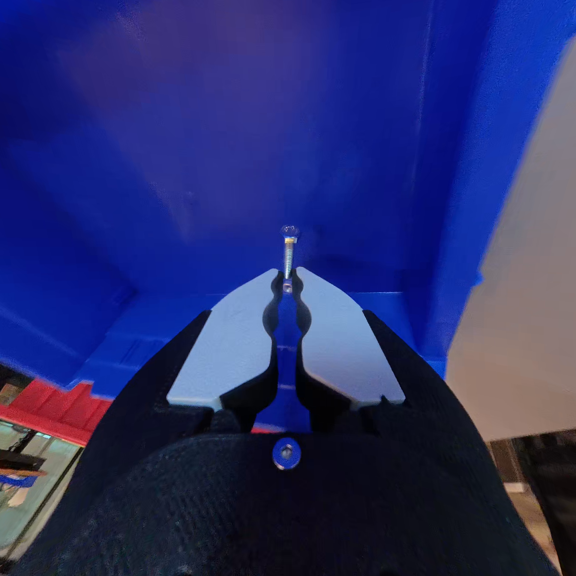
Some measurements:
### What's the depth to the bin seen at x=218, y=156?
The bin seen at x=218, y=156 lies at roughly 13.3cm from the camera.

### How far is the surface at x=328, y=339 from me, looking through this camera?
The surface at x=328, y=339 appears at a camera distance of 8.2cm.

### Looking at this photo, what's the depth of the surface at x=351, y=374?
From where the picture was taken, the surface at x=351, y=374 is about 7.1cm away.

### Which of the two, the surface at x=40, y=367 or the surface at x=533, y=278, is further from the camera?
Of the surface at x=40, y=367 and the surface at x=533, y=278, the camera is farther from the surface at x=40, y=367.

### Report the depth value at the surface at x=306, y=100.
The z-distance from the camera to the surface at x=306, y=100 is 10.7cm.

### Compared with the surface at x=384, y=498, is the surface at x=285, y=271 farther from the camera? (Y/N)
Y

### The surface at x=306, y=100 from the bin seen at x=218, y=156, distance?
The surface at x=306, y=100 and the bin seen at x=218, y=156 sit about 5.4cm from each other.

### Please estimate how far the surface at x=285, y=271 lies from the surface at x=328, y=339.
The distance from the surface at x=285, y=271 to the surface at x=328, y=339 is 5.9cm.

